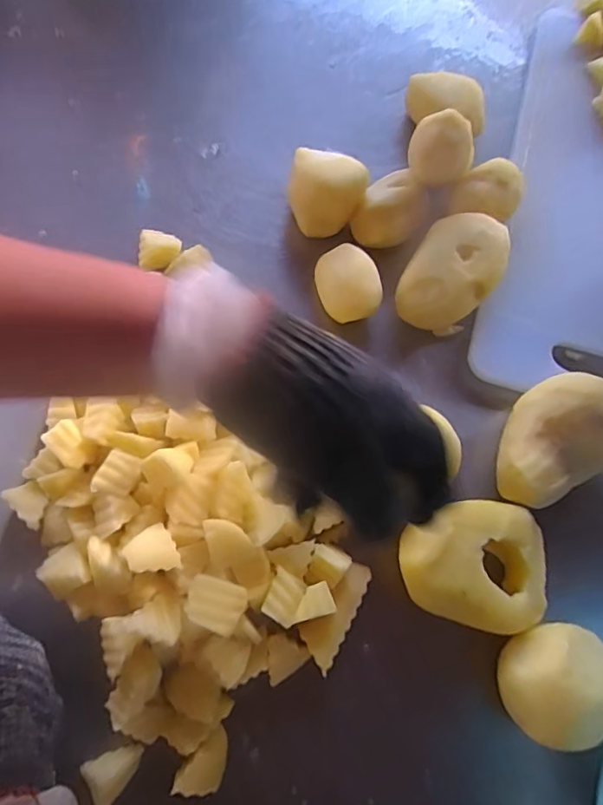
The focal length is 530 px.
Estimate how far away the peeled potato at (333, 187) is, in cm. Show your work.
Opposite edges: (327, 151), (327, 237)
True size ≈ 7.0 cm
Size in pixels = 237 - 151 = 86 px
Distance from the camera = focal length · true size / size in pixels = 530 · 7.0 / 86 = 43.1 cm
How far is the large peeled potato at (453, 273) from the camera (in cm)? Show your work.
Opposite edges: (489, 216), (418, 329)
True size ≈ 10.4 cm
Size in pixels = √((489 - 418)² + (329 - 216)²) = 133 px
Distance from the camera = focal length · true size / size in pixels = 530 · 10.4 / 133 = 41.4 cm
